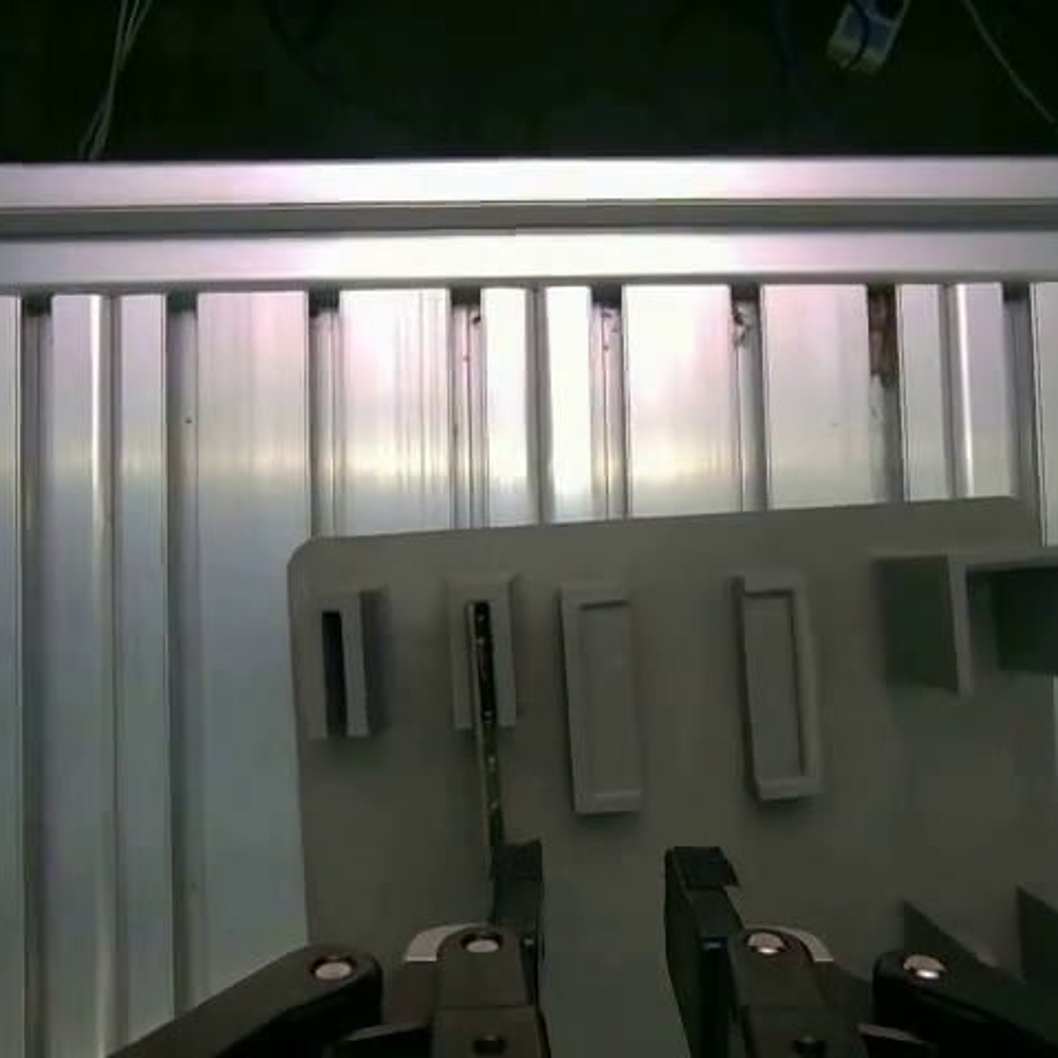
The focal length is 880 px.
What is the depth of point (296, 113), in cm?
106.3
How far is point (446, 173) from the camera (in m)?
0.25
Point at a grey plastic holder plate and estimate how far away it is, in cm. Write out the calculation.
Pixel: (935, 810)
Opposite edges: (303, 809), (1053, 762)
Span in pixels = sqrt((1053 - 303)**2 + (809 - 762)**2) = 751 px
Actual span ~ 20.6 cm
Distance from the camera = focal length * actual span / span in pixels = 880 * 20.6 / 751 = 24.1 cm
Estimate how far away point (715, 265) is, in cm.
25.0
